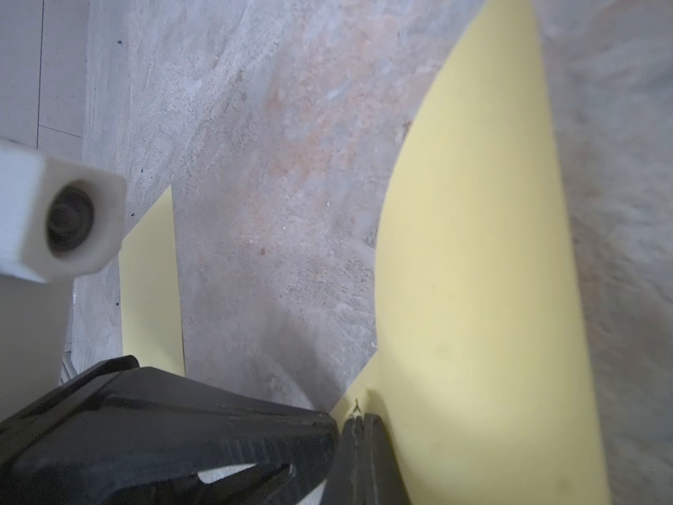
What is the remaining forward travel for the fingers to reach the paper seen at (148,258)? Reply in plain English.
Roughly 15.9 centimeters ahead of the tips.
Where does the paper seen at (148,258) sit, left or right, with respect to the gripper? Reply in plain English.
That's left.
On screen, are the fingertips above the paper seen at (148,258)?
No.
